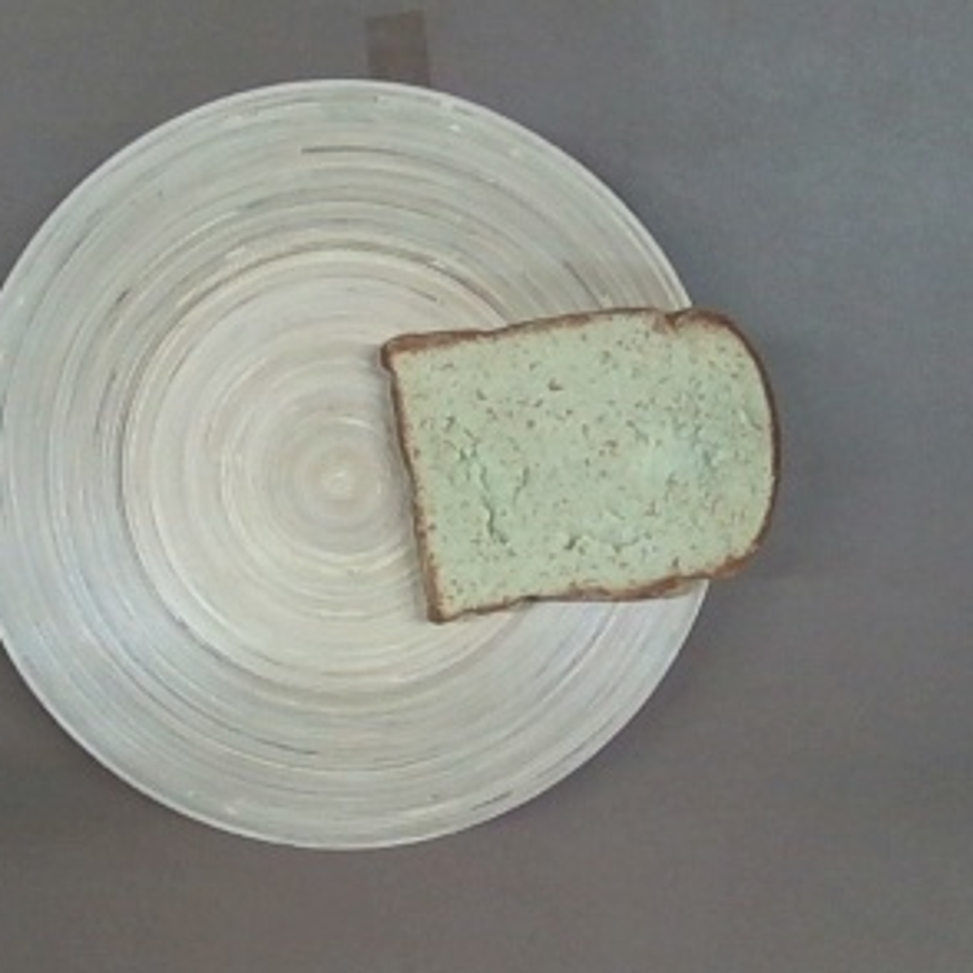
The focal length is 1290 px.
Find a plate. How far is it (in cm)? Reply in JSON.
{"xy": [183, 478], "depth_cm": 53.5}
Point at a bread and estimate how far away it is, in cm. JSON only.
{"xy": [594, 455], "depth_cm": 49.3}
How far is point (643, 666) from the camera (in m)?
0.520
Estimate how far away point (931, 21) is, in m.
0.508
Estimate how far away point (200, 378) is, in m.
0.526
